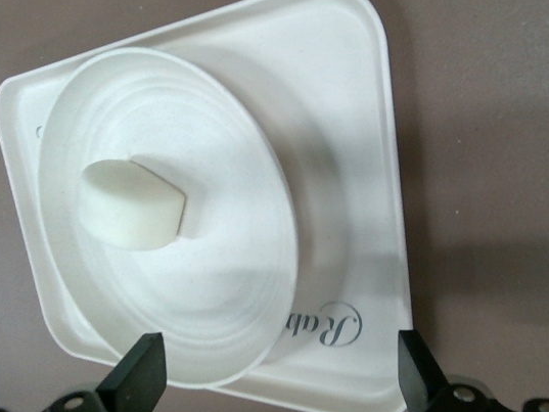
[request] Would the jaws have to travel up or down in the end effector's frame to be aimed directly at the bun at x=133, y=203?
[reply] up
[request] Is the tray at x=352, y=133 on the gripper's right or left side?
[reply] right
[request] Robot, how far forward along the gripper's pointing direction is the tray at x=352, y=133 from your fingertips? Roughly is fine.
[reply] 3 cm
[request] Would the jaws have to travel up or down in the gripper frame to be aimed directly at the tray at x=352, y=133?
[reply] up
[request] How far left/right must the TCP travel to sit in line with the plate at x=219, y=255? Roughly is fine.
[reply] 4 cm left
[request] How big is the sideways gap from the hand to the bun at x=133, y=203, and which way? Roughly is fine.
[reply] 8 cm left
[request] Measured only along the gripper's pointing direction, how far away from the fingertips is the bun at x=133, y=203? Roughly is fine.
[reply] 5 cm
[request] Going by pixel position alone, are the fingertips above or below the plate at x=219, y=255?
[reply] below
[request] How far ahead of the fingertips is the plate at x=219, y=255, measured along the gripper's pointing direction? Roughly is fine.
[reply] 8 cm
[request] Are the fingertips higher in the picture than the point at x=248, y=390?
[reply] yes
